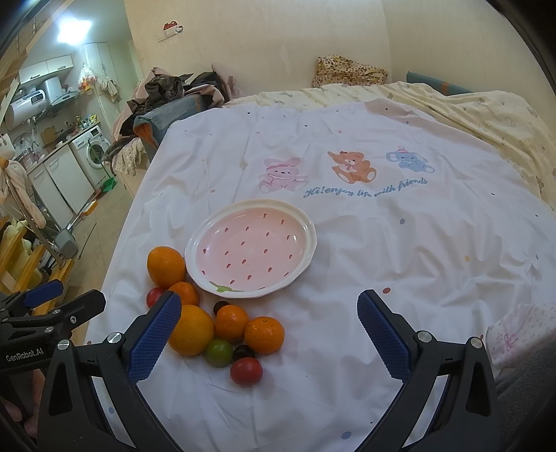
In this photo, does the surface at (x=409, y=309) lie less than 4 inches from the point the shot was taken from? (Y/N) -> N
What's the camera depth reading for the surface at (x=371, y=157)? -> 18.0 inches
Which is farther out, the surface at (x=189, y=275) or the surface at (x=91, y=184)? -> the surface at (x=91, y=184)
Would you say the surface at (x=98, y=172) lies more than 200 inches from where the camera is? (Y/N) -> N
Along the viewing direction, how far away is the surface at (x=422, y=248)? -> 10.0 inches
